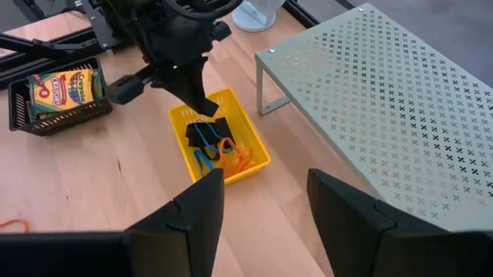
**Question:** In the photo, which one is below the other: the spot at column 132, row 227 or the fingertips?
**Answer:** The spot at column 132, row 227.

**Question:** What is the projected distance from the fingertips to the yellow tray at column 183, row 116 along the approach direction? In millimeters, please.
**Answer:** Approx. 309mm.

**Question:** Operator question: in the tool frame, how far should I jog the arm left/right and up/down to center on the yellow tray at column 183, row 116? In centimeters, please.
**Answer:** Left 11.4cm / down 5.9cm.

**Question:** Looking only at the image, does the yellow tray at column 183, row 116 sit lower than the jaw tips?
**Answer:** No.

